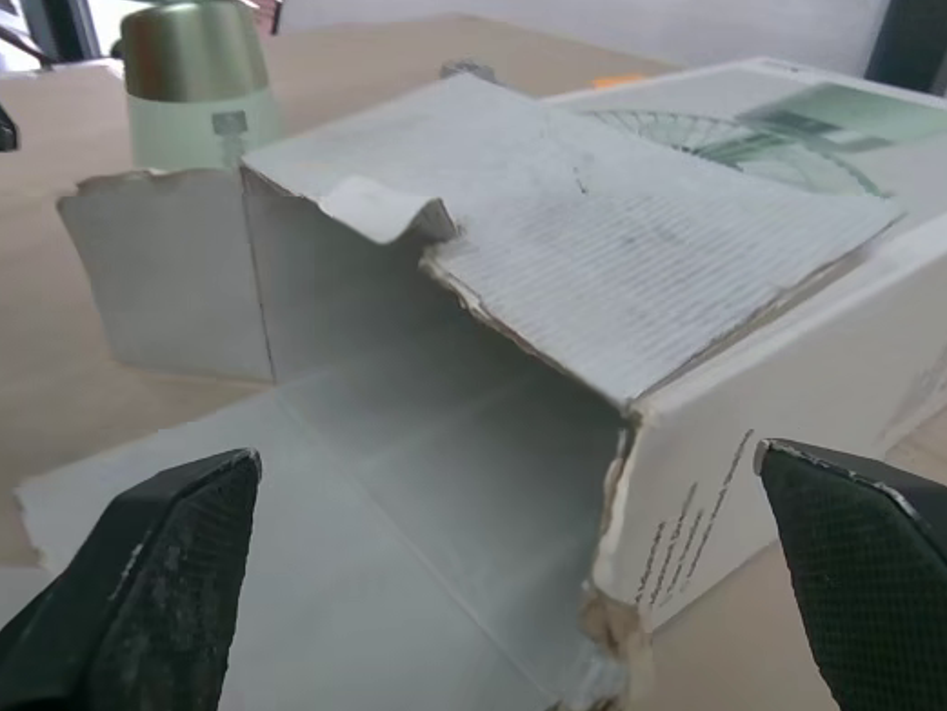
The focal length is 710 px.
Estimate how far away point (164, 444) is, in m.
0.23
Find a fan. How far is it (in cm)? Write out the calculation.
Location: (766, 153)
Endpoints: (619, 110), (870, 182)
Apparent span = √((870 − 619)² + (182 − 110)²) = 261 px
Real span ≈ 8.3 cm
Depth = focal length × real span / apparent span = 710 × 8.3 / 261 = 22.6 cm
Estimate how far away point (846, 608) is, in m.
0.08
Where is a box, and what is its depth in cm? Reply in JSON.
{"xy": [398, 555], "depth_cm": 19.5}
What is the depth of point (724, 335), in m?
0.13
